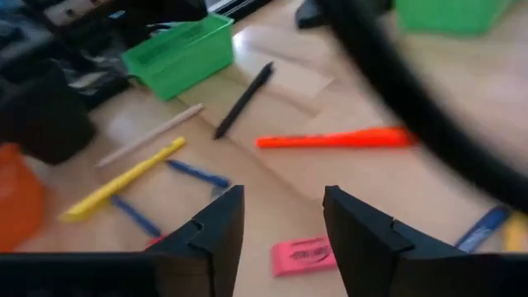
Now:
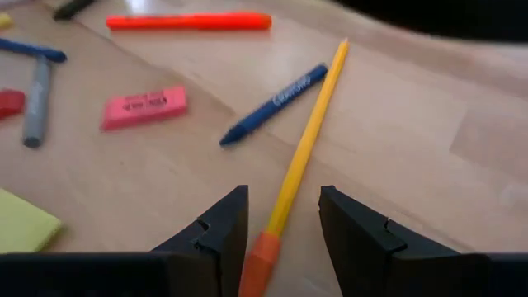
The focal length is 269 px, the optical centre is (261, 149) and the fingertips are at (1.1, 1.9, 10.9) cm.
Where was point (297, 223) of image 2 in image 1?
out of view
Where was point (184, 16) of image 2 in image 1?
[327, 135]
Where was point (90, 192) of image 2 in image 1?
out of view
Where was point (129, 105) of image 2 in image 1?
[296, 254]
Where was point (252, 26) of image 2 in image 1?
[393, 144]
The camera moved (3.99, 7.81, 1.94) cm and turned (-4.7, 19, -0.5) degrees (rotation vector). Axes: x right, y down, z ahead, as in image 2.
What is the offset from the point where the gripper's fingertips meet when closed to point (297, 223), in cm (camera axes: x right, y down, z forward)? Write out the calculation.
Match in image 1: out of view, so can't triangulate
Depth: about 11.4 cm
Right of the camera = (x - centre x) * depth / focal length = (297 - 261) * 11.4 / 269 = 1.5 cm
Down from the camera = (y - centre y) * depth / focal length = (223 - 149) * 11.4 / 269 = 3.1 cm
Offset = (right, down, depth) - fingertips = (1.5, 3.1, 11.4) - (1.1, 1.9, 10.9) = (0.4, 1.2, 0.5) cm
Would closing now pinch that exact spot? maybe
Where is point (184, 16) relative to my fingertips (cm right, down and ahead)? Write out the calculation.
Match in image 1: (327, 135)
Lens distortion: small
With the camera's turn undone = (327, 135) rotated by (4.7, -19, 0.5) degrees = (237, 113)
Shift in y = 113 - 16 = 97 px
Pixels from centre = 113 - 149 = -36 px
Depth = (focal length * move down - pixels from centre * move ahead) / shift = (269 * 7.81 - (-36) * 1.94) / 97 = (2100.89 - (-69.84)) / 97 = 2170.73 / 97 = 22.4 cm
Right of the camera: about -6.5 cm
Down from the camera: about -11.3 cm
Offset = (right, down, depth) - fingertips = (-6.5, -11.3, 22.4) - (1.1, 1.9, 10.9) = (-7.6, -13.2, 11.5) cm
Would closing now pinch that exact spot? no
